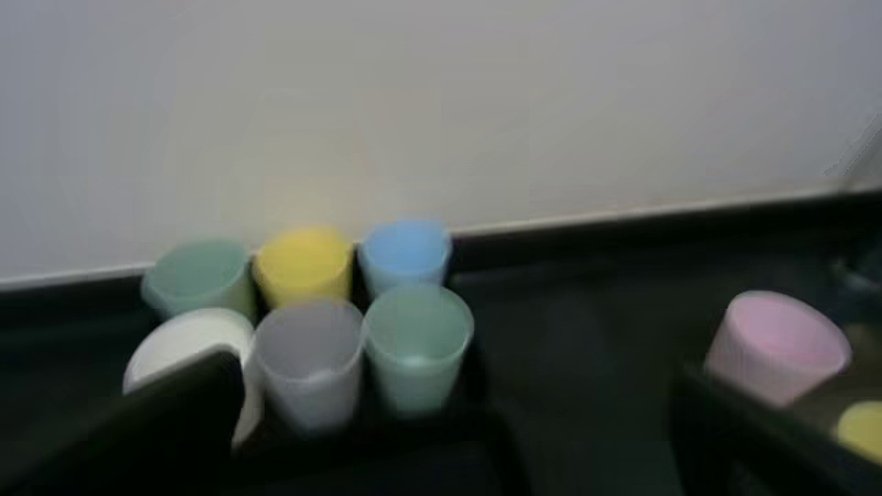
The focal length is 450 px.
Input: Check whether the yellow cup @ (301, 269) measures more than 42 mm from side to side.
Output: yes
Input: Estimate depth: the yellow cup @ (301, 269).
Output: 36.5 cm
